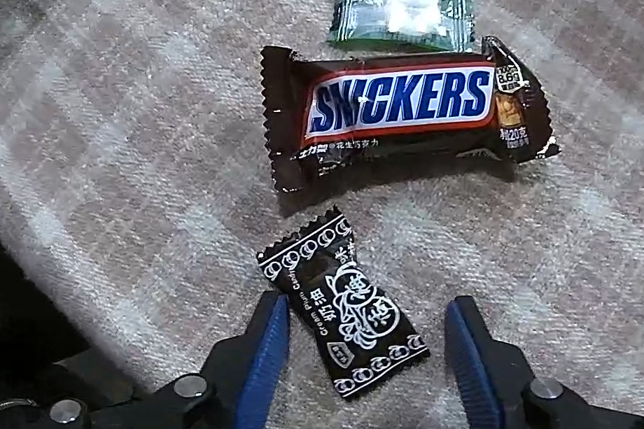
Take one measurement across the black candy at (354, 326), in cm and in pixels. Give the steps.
Physical size: about 5.1 cm
Edge pixels: (296, 231), (387, 379)
Size in the image = sqrt((387 - 296)^2 + (379 - 231)^2) = 174 px
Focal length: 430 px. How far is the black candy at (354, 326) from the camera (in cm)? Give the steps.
Depth = focal length * physical size / size in the image = 430 * 5.1 / 174 = 12.6 cm
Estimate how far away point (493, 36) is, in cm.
13.6
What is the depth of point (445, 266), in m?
0.126
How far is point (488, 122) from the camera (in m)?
0.114
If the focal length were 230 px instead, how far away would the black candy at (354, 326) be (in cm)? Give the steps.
Depth = focal length * physical size / size in the image = 230 * 5.1 / 174 = 6.7 cm
